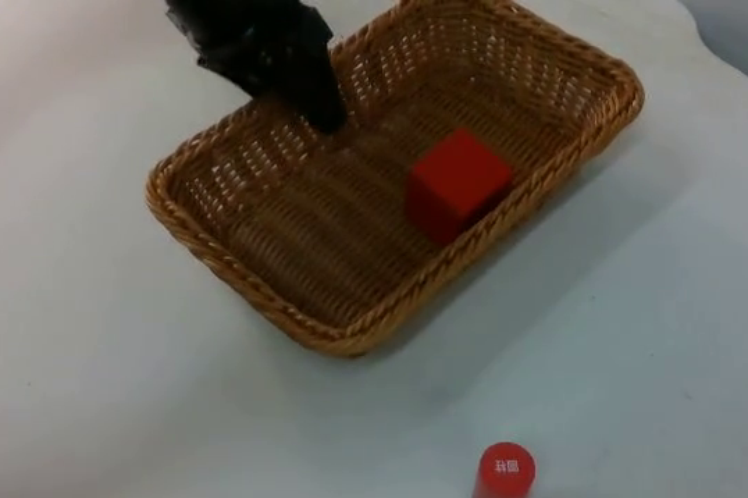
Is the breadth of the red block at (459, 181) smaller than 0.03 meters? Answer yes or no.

no

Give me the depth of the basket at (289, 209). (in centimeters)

Approximately 58.8 centimeters.

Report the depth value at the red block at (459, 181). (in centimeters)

52.2 centimeters or so.

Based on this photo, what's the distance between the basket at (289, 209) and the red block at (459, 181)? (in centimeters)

roughly 13.0 centimeters

